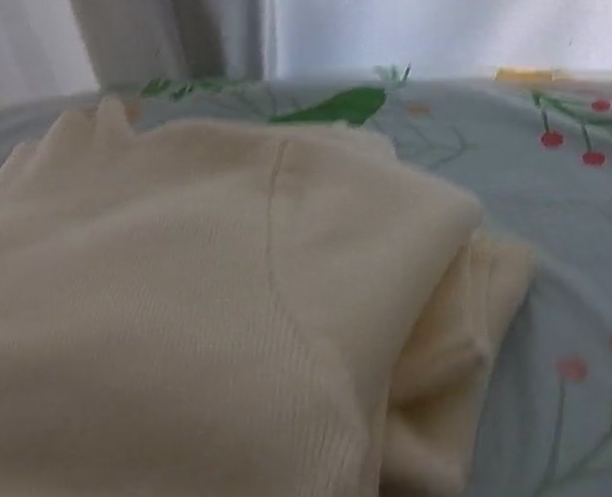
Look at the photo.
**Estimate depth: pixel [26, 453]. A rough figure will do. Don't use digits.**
Nineteen centimetres.

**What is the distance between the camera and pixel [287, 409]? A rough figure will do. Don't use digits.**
Eighteen centimetres.

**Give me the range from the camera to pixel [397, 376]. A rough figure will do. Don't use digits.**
Twenty centimetres.

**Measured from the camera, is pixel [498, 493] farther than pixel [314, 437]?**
Yes.

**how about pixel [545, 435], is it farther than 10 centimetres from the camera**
Yes.

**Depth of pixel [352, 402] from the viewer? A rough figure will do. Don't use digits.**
Eighteen centimetres.

